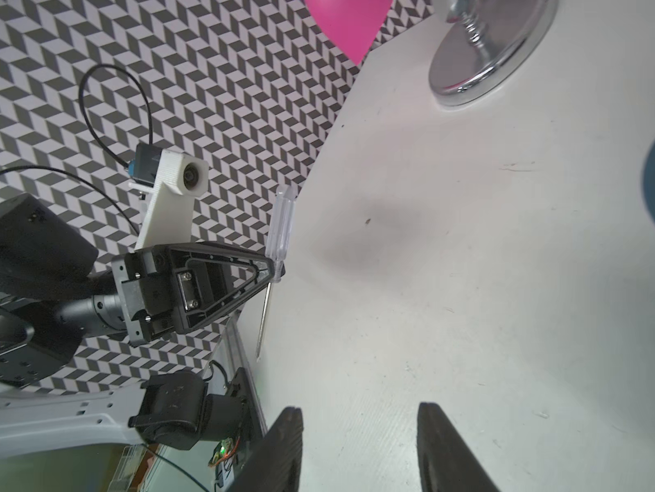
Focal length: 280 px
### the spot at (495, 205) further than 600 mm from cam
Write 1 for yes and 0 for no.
0

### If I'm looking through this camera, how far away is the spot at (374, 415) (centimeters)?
24.9 cm

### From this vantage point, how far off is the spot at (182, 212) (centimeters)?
26.2 cm

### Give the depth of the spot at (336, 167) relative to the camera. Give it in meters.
0.522 m

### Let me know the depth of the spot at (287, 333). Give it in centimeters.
42.4 cm

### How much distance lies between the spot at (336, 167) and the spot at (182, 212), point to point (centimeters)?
32.2 cm

